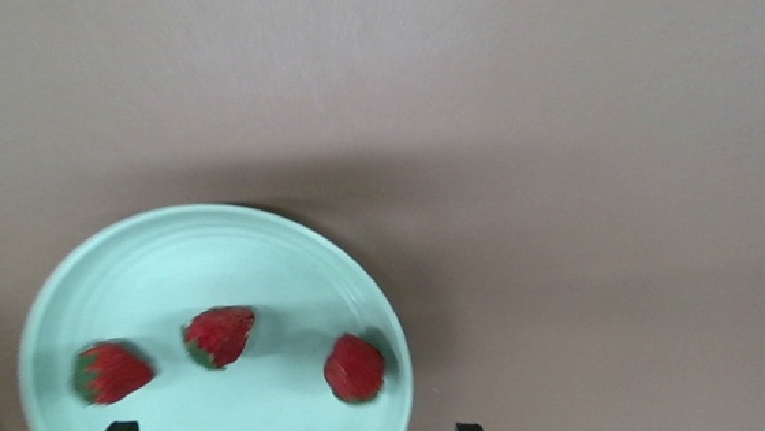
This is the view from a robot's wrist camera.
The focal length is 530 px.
Width of the red strawberry at (357, 364) please. Report lengths in cm.
Answer: Measured across, the red strawberry at (357, 364) comes to 3.0 cm.
